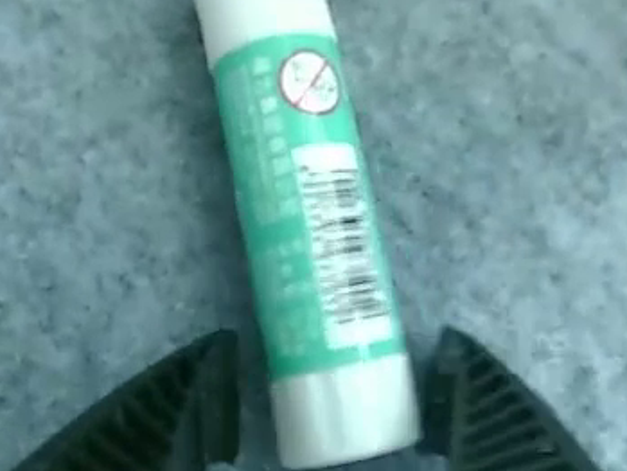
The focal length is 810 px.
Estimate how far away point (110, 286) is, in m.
0.123
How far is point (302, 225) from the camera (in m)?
0.115
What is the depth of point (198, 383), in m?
0.107
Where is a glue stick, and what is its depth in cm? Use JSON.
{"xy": [295, 204], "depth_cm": 11.6}
